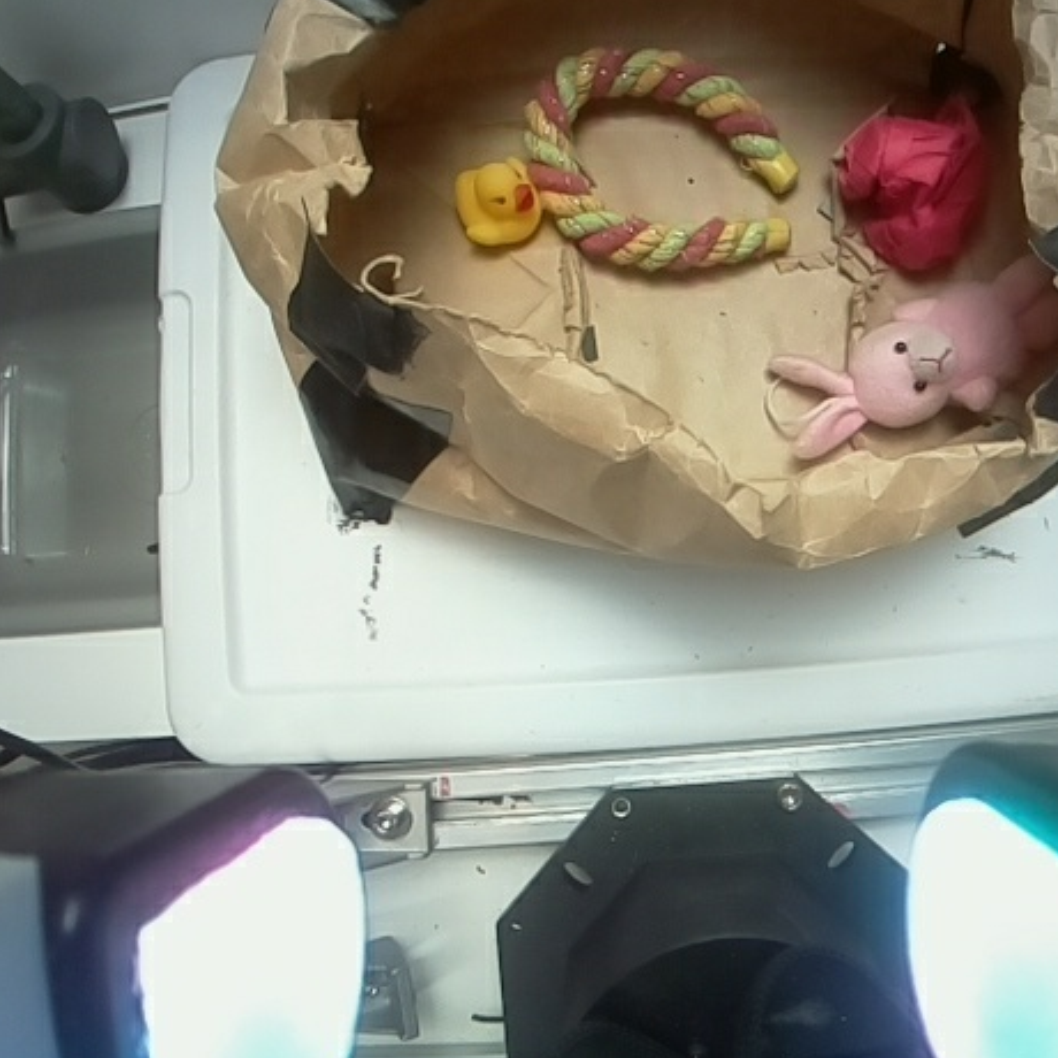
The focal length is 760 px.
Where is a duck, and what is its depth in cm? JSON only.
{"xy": [495, 203], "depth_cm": 27.5}
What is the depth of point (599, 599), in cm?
28.5
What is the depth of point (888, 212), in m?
0.276
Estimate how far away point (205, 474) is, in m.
0.292
